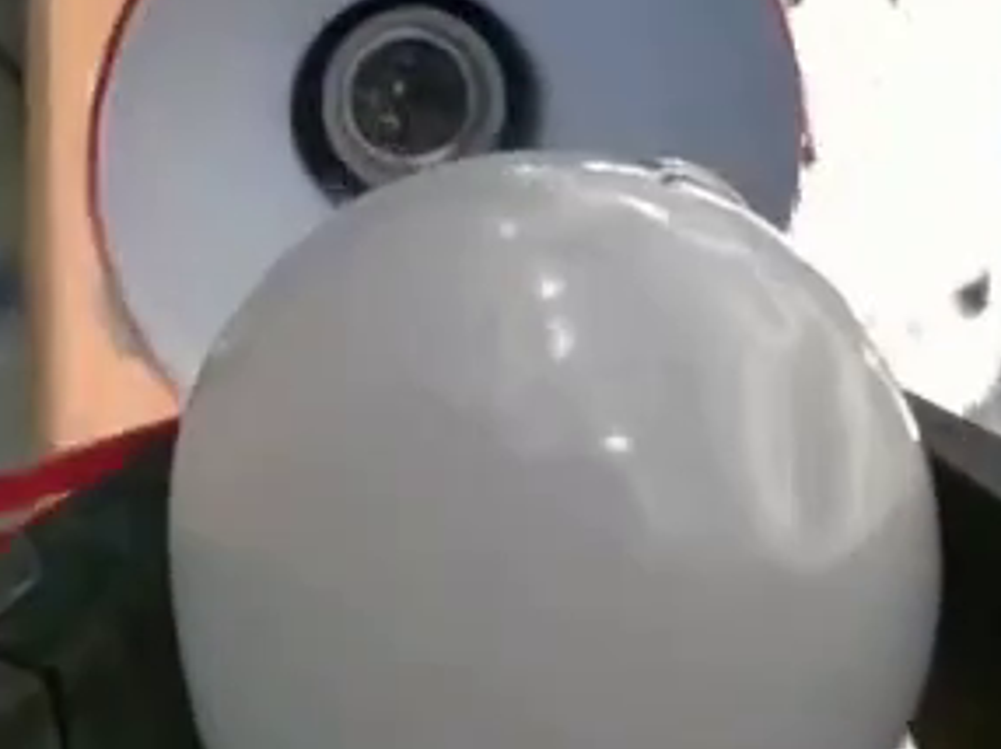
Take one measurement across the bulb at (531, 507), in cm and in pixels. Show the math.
Physical size ≈ 5.2 cm
Endpoints: (173, 507), (929, 507)
Apparent size = 929 − 173 = 756 px
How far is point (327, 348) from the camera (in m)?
0.076
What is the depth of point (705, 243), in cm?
8.0
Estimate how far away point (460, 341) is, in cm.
7.4
